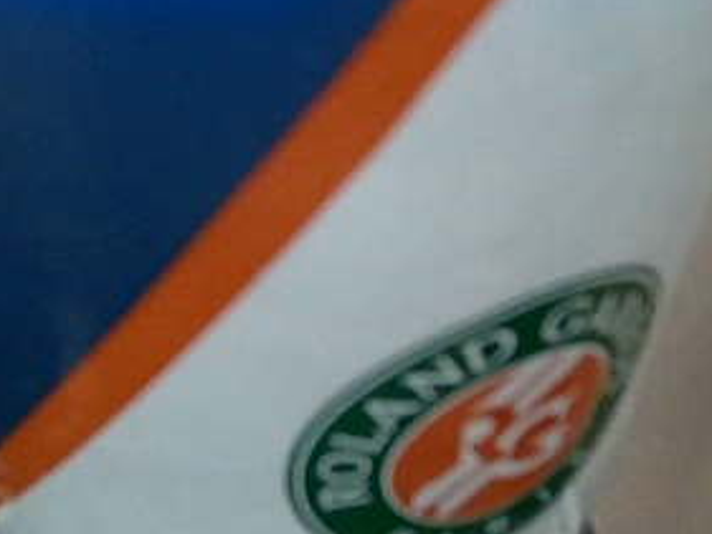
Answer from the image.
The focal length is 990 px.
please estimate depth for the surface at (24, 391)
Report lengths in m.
Its depth is about 0.078 meters.
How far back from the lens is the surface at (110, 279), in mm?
Approximately 68 millimeters.
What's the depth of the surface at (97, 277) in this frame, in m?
0.068 meters, roughly.
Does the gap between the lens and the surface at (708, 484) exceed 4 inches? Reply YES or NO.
YES
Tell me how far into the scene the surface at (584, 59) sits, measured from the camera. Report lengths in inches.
Around 2.4 inches.
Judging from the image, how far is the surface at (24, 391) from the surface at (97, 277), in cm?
Around 1.6 centimeters.
